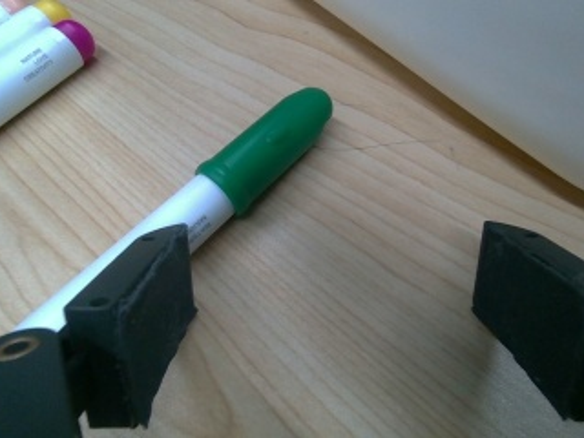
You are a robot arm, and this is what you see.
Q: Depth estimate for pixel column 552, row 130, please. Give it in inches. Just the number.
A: 4.3
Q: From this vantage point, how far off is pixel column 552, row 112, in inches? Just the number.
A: 4.2
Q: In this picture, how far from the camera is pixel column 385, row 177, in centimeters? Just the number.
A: 12.2
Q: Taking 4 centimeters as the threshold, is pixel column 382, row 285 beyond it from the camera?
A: Yes.
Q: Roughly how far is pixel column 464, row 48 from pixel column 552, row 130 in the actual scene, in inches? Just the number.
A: 1.4
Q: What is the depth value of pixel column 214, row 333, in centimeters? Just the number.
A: 9.9
